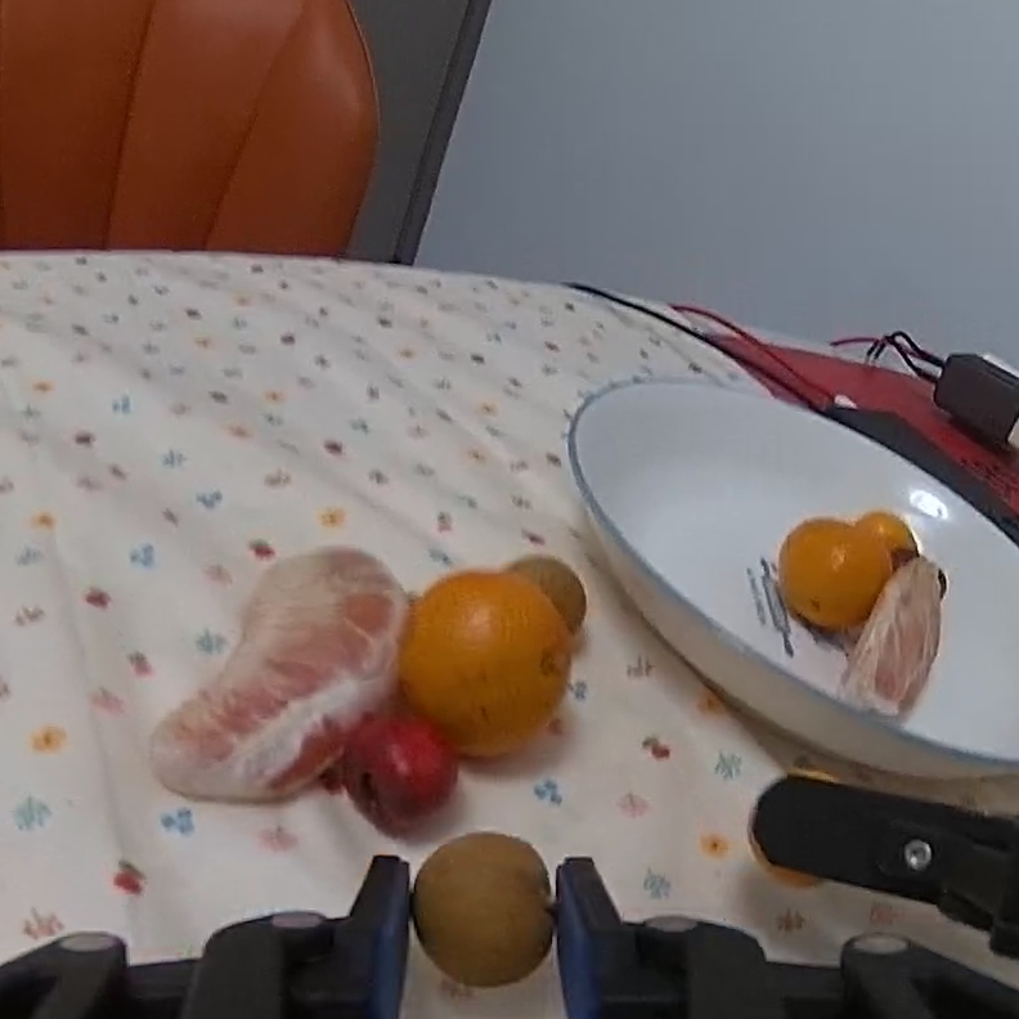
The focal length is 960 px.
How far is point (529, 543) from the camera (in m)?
0.309
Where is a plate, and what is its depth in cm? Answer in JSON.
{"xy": [695, 476], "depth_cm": 35.8}
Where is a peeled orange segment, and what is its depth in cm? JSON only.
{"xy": [309, 668], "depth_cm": 21.6}
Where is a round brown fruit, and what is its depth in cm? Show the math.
Location: (481, 894)
Endpoints: (483, 833), (483, 986)
Span in the image = 986 - 833 = 153 px
Actual span ~ 2.4 cm
Distance from the camera = focal length * actual span / span in the image = 960 * 2.4 / 153 = 15.1 cm
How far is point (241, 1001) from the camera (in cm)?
8.6
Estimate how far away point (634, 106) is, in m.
1.289
